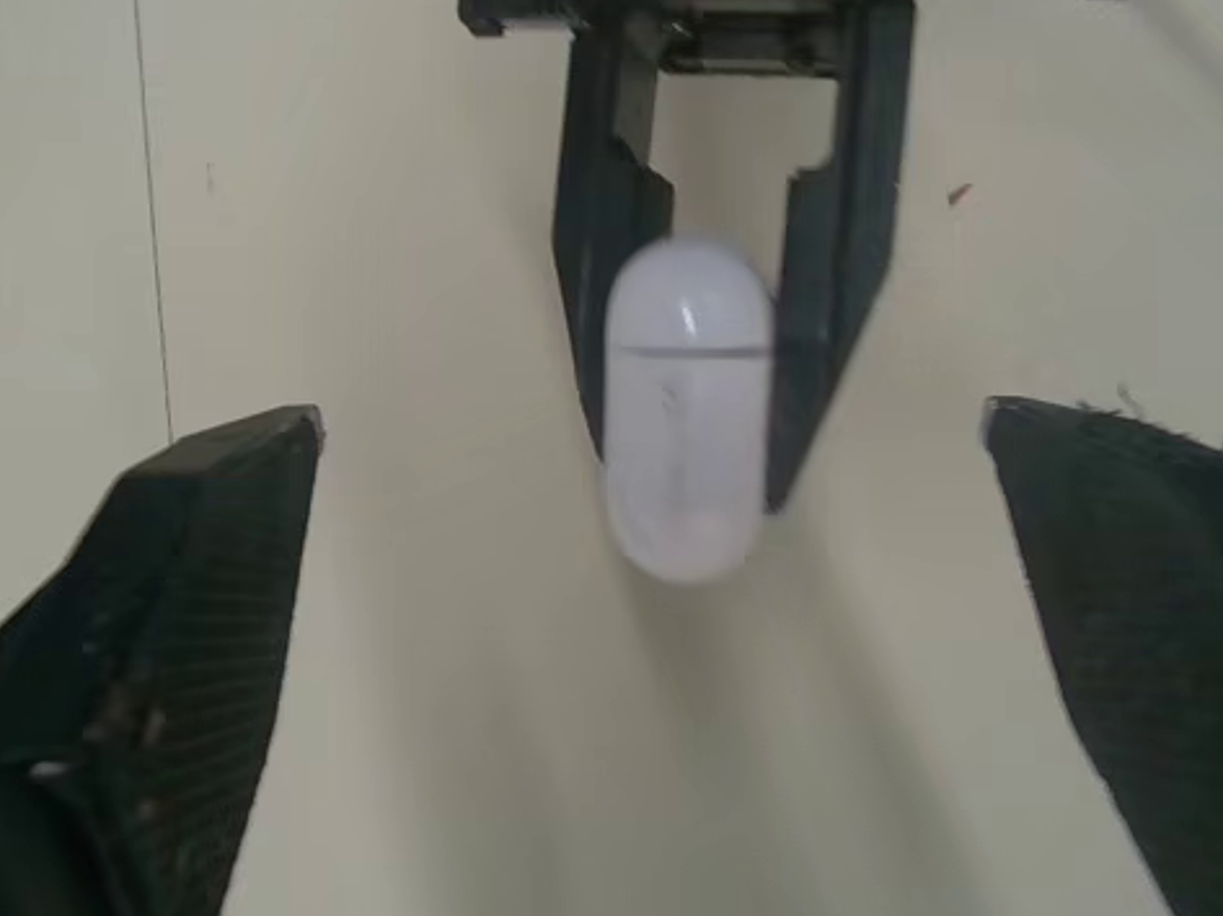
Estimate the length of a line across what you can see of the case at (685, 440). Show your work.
Physical size: about 4.8 cm
Edges: (681, 583), (692, 239)
Size in the image = sqrt((692 - 681)^2 + (583 - 239)^2) = 344 px
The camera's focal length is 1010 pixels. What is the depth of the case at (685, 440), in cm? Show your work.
Distance from the camera = focal length * physical size / size in the image = 1010 * 4.8 / 344 = 14.1 cm
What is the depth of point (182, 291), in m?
0.31
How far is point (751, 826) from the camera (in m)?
0.20
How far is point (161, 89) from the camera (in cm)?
35.4
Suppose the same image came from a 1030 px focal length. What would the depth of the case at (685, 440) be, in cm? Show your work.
Distance from the camera = focal length * physical size / size in the image = 1030 * 4.8 / 344 = 14.4 cm
